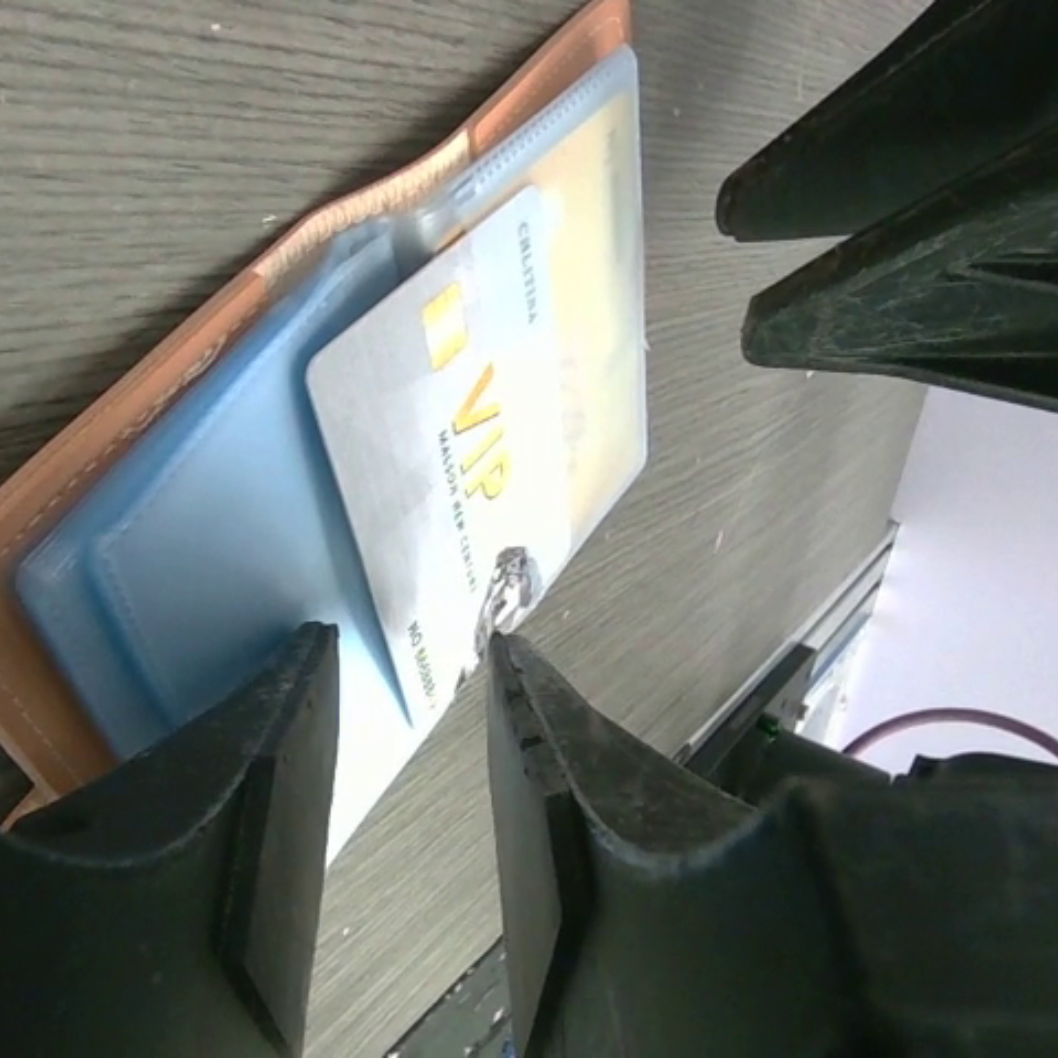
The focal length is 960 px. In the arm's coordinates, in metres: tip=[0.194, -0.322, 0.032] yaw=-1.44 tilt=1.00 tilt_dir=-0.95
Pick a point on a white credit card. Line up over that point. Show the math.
White credit card: at (433, 384)
Where the gripper would land: (371, 634)
Gap right in the picture ~ 0.014 m
Gap up in the picture ~ 0.038 m
Picture right, in the arm's axes = (cos(yaw), sin(yaw)) = (cos(-1.44), sin(-1.44)) = (0.130, -0.991)
Picture up, in the arm's axes = (-sin(yaw), cos(yaw)) = (0.991, 0.130)
Move = gap right * picture right + gap up * picture up = 0.014 * (0.130, -0.991) + 0.038 * (0.991, 0.130) = (0.039, -0.009) m
Target = tip + move = (0.194, -0.322) + (0.039, -0.009) = (0.233, -0.331) m
Length of the move = sqrt(0.039**2 + (-0.009)**2) = 0.040 m
Lined up before moving (within 0.02 m)? 0.040 >= 0.02, so no
